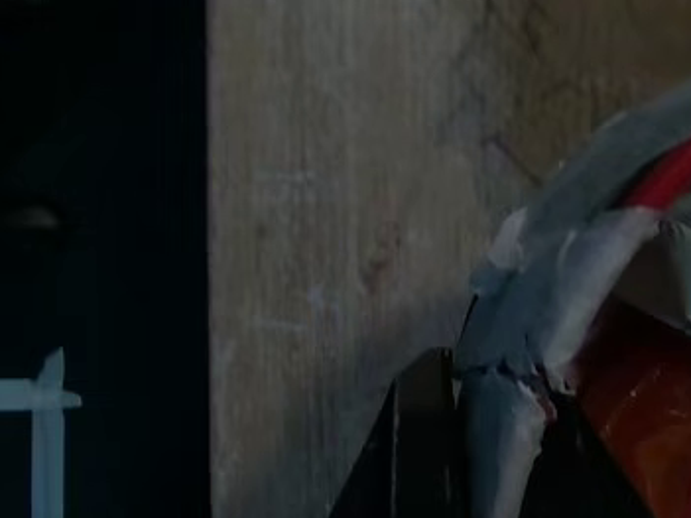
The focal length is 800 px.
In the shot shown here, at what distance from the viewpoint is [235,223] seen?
215 mm

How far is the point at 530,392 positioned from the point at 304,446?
153 mm

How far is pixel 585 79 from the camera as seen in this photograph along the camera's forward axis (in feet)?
0.746

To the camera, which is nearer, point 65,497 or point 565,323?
point 565,323

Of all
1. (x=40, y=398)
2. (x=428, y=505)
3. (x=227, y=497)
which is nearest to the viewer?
(x=428, y=505)

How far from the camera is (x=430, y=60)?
0.724 feet

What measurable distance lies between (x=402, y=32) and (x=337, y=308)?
0.078 m

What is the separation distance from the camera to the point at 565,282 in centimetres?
7.5

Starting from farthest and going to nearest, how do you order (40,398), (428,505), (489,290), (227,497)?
1. (40,398)
2. (227,497)
3. (489,290)
4. (428,505)

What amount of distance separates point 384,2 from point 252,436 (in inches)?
4.84

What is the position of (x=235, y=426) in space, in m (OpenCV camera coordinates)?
(-0.029, 0.044, 0.216)

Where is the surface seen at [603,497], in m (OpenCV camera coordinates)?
(0.023, 0.021, 0.070)

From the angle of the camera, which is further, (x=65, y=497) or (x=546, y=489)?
(x=65, y=497)

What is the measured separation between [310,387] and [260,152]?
0.064 meters

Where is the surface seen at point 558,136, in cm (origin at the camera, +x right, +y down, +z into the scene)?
(6.2, -3.5, 22.7)

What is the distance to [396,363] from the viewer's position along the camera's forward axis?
22.2 centimetres

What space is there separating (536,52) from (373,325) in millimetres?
91

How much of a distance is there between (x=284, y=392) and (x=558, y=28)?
12.9 cm

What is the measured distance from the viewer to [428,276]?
22.2 cm

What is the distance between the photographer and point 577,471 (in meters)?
0.072

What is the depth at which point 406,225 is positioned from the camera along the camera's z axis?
0.221 meters

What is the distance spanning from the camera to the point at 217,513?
0.217 meters
